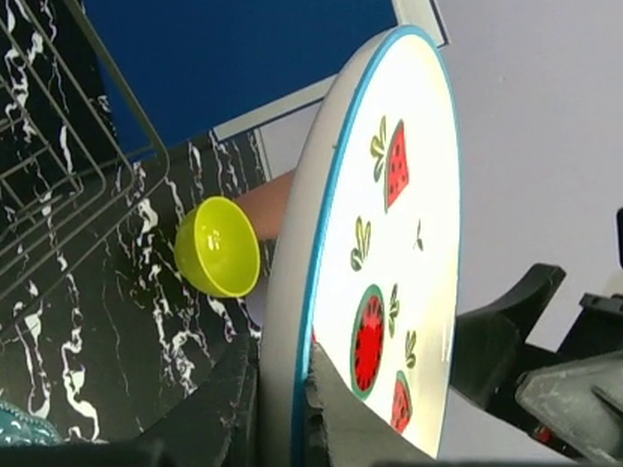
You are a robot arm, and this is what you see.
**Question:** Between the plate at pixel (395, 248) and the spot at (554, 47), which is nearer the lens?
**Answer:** The plate at pixel (395, 248)

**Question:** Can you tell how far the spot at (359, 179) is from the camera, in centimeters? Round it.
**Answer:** ~19 centimeters

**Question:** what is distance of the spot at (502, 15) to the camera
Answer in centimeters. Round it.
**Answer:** ~79 centimeters

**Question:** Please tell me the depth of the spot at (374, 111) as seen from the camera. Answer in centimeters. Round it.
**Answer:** ~19 centimeters

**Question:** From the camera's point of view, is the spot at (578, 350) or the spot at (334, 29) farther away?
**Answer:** The spot at (334, 29)

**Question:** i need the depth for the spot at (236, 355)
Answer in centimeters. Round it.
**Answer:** ~12 centimeters

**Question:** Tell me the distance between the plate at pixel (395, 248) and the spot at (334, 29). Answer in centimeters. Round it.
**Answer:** ~32 centimeters

